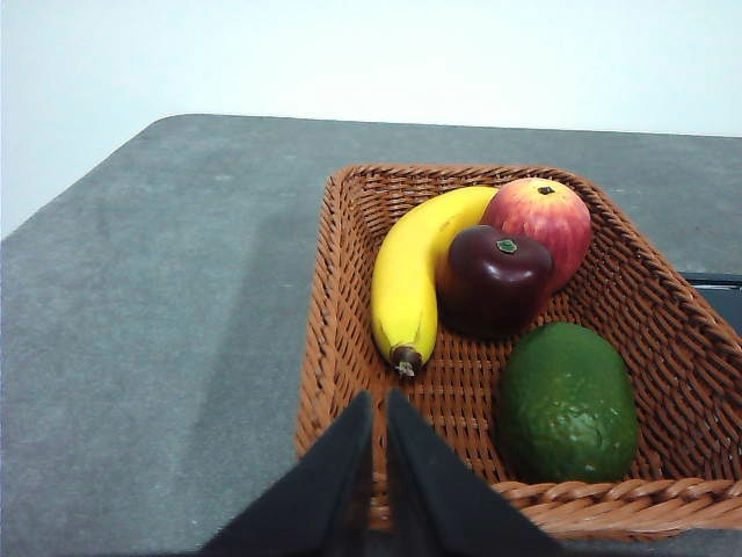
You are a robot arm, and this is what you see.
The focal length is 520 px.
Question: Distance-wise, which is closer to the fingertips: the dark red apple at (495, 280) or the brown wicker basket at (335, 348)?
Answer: The brown wicker basket.

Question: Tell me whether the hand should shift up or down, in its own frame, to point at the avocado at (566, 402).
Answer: Down.

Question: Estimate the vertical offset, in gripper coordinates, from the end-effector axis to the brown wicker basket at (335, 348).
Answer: 3.7 cm down.

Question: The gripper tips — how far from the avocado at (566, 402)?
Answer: Approximately 11.4 cm.

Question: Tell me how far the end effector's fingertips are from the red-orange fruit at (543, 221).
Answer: Approximately 21.9 cm.

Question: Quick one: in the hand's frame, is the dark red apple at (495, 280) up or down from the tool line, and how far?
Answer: 2.5 cm down.

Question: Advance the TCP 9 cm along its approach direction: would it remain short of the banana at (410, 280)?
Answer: Yes.

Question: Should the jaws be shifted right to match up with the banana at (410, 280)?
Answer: Yes.

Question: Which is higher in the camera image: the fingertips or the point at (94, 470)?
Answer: The fingertips.

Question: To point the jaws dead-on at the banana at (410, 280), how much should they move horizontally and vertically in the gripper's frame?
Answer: 1.6 cm right, 3.1 cm down.

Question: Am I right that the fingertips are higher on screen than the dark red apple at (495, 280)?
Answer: No.

